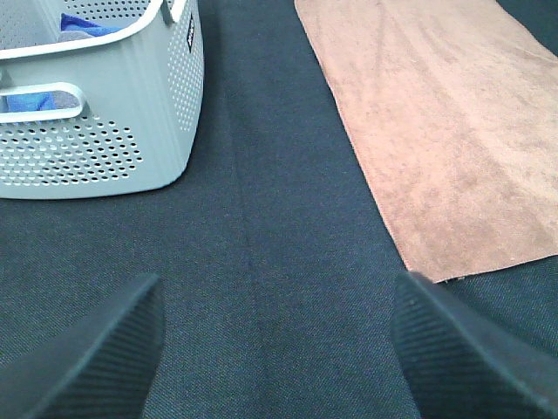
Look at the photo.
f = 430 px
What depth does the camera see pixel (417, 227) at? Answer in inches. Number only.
16.9

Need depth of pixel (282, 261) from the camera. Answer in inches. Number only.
16.0

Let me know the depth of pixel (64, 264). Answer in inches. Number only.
16.3

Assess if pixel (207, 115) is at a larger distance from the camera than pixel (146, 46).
yes

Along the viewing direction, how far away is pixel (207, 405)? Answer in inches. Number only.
12.9

